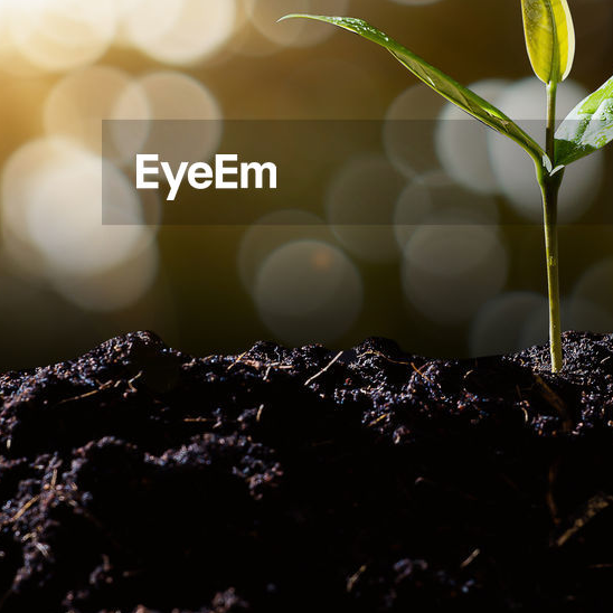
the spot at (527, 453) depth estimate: 15 centimeters
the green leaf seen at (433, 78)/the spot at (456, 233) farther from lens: The spot at (456, 233)
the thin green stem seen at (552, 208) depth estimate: 17 centimeters
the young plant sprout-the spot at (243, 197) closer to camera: The young plant sprout
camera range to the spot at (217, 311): 23 centimeters
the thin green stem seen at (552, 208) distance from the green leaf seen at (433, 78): 3 centimeters
